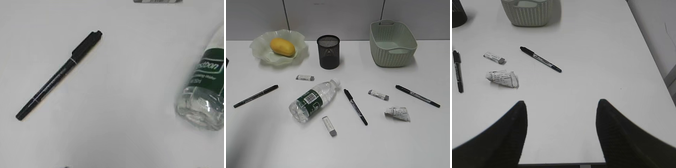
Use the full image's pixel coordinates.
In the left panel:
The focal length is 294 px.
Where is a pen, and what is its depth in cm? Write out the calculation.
Pixel: (59, 74)
Opposite edges: (16, 118), (100, 31)
Apparent size = sqrt((100 - 16)^2 + (118 - 31)^2) = 121 px
Actual size: about 13.9 cm
Distance = focal length * actual size / apparent size = 294 * 13.9 / 121 = 33.8 cm
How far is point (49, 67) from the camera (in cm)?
34.5
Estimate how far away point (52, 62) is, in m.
0.347
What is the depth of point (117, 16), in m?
0.369
